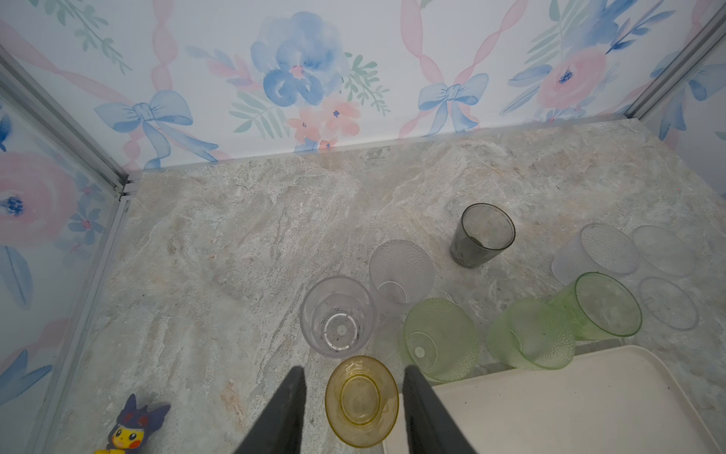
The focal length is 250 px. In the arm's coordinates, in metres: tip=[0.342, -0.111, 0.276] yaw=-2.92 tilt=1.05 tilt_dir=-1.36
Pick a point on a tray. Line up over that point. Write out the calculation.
Tray: pixel (589, 412)
Going straight down, the gripper lands at: (353, 402)
Offset right in the image ~ 0.292 m
Offset up in the image ~ -0.015 m
Image right, in the arm's axes = (cos(yaw), sin(yaw)) = (cos(-2.92), sin(-2.92)) = (-0.976, -0.220)
Image up, in the arm's axes = (-sin(yaw), cos(yaw)) = (0.220, -0.976)
Move = offset right * image right + offset up * image up = 0.292 * (-0.976, -0.220) + (-0.015) * (0.220, -0.976) = (-0.288, -0.050) m
New position = tip + move = (0.342, -0.111) + (-0.288, -0.050) = (0.054, -0.161) m
Distance to move = sqrt((-0.288)**2 + (-0.050)**2) = 0.292 m
Already lined up (within 0.02 m)? 0.292 >= 0.02, so no
